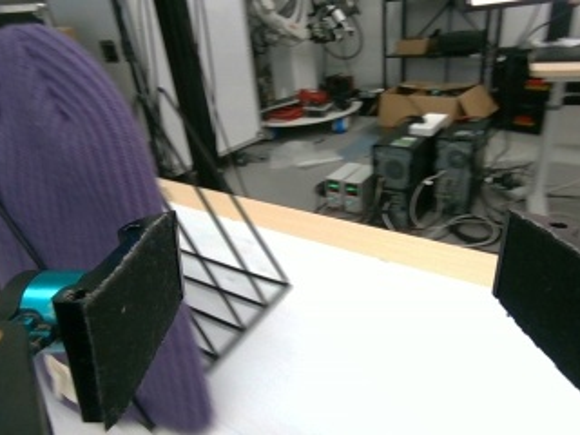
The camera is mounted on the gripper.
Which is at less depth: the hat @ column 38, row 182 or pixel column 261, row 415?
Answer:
the hat @ column 38, row 182
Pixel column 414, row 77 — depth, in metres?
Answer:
approx. 3.069m
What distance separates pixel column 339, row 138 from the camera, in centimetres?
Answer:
approx. 272.7cm
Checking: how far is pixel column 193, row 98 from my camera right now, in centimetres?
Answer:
approx. 133.4cm
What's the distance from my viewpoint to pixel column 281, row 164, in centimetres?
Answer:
approx. 241.1cm
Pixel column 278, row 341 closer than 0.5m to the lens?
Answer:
yes
